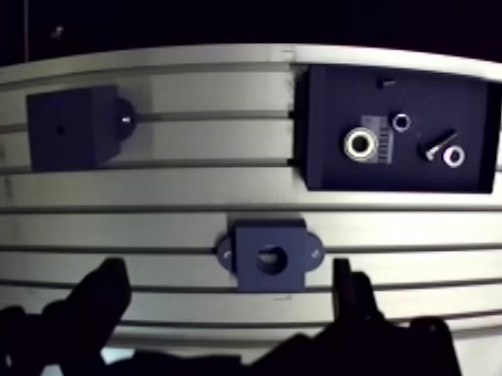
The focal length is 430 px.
(1) With the gripper opened to 10 centimetres, will the housing at (249, 264) fit between the fingers? Return JSON.
Solution: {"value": true}
(2) I'd like to know the distance between the bearing at (359, 144) and the housing at (249, 264). Report lengths in centimeters. Return JSON.
Solution: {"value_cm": 17.2}
(3) How far apart, point to point, are the small screw at (437, 144) and the tray at (324, 167), in centimeters? Return JSON.
Solution: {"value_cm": 12.5}
(4) how big is the housing at (249, 264) lengthwise
Report lengths in centimeters. Return JSON.
Solution: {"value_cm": 12.1}
(5) In this image, which is closer: the housing at (249, 264) or the square block at (70, 128)? Return JSON.
Solution: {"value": "square block"}
